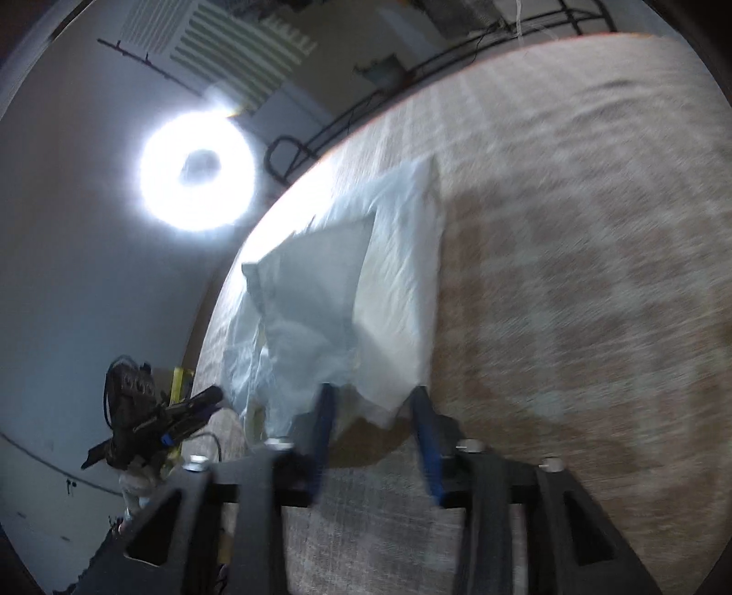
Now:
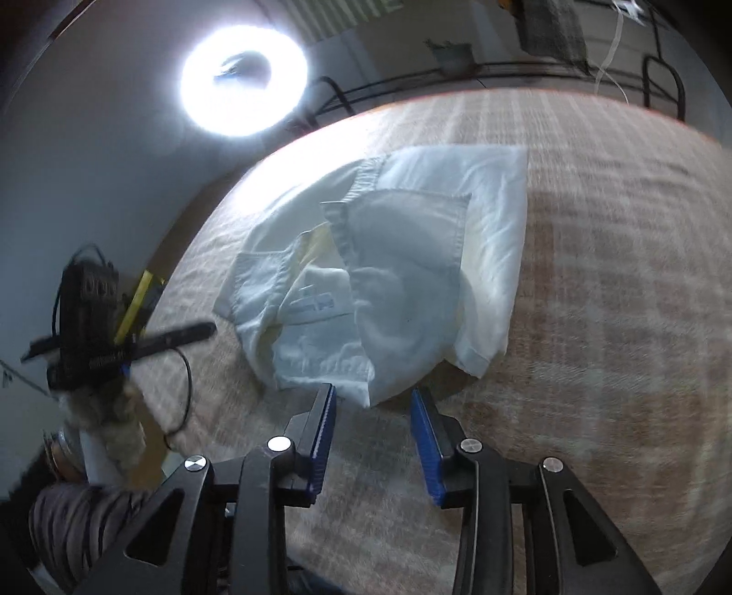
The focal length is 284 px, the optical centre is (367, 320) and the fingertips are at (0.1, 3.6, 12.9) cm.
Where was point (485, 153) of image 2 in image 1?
[383, 181]
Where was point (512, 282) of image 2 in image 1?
[424, 316]
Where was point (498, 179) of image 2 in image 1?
[393, 207]
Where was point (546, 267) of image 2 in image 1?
[474, 283]
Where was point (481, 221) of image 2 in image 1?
[385, 263]
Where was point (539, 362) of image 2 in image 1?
[477, 400]
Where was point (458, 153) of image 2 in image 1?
[360, 192]
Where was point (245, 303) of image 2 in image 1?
[237, 394]
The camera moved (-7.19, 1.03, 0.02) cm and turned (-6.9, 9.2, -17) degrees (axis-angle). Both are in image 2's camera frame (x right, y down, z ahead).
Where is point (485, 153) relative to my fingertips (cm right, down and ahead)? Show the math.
Same point in image 1: (383, 181)
Lens distortion: too large to triangulate
Estimated depth ≈ 17.2 cm
Right of the camera ≈ 8.8 cm
Down from the camera ≈ -12.5 cm
Offset = (right, down, depth) − fingertips = (8.8, -12.5, 17.2) − (0.1, 3.6, 12.9) = (8.7, -16.1, 4.3) cm
Would the fingertips close on that exact spot? no
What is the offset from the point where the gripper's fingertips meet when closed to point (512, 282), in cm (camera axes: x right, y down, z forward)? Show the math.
Same point in image 1: (424, 316)
Lens distortion: too large to triangulate
Estimated depth ≈ 13.2 cm
Right of the camera ≈ 7.5 cm
Down from the camera ≈ -2.0 cm
Offset = (right, down, depth) − fingertips = (7.5, -2.0, 13.2) − (0.1, 3.6, 12.9) = (7.4, -5.6, 0.3) cm
Would the fingertips close on that exact spot? no
